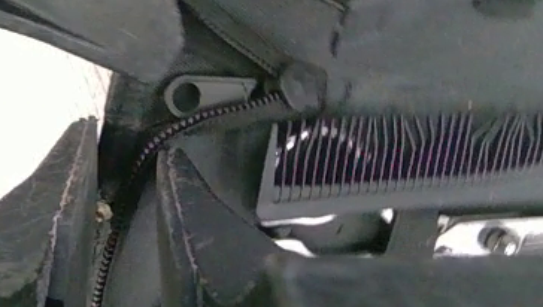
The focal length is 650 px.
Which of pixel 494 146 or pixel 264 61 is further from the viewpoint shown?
pixel 494 146

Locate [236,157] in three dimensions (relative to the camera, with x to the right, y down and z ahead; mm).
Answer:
(-9, 1, 166)

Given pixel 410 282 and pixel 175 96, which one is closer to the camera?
pixel 410 282

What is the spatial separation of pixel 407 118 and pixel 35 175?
0.110 meters

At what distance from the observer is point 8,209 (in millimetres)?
95

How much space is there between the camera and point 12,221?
90 millimetres

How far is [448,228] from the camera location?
193 millimetres

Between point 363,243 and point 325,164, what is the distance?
3.0 centimetres

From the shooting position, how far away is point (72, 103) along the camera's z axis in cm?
20.6

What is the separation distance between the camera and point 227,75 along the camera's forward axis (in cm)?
15.9

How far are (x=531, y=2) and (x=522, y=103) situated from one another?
1.16 inches

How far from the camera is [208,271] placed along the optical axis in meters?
0.076

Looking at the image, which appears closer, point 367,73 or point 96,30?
point 96,30

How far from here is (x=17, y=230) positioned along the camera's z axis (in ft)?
0.285

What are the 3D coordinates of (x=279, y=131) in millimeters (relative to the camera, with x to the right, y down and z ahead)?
(1, -6, 168)

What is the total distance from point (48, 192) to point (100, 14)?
3.6 centimetres

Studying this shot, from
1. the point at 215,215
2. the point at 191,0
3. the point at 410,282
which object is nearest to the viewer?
the point at 410,282

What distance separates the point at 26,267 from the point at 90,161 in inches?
2.19

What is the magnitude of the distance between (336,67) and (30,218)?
10.1cm

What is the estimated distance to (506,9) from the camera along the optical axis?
0.183 m

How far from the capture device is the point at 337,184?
17.5 centimetres

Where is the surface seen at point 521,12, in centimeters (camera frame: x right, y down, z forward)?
(6.6, -3.9, 18.6)

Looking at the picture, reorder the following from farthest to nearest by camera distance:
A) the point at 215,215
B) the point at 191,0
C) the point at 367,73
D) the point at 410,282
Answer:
1. the point at 367,73
2. the point at 191,0
3. the point at 215,215
4. the point at 410,282
